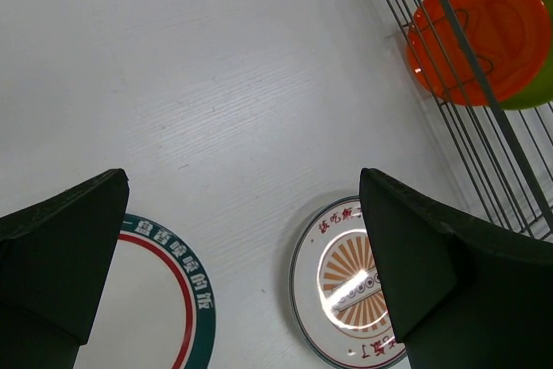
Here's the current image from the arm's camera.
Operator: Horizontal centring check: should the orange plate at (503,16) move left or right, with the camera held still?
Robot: Left
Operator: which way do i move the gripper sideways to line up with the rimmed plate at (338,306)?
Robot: Right
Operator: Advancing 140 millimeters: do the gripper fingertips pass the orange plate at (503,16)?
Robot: No
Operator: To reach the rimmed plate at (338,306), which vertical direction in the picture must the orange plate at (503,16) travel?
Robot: Down
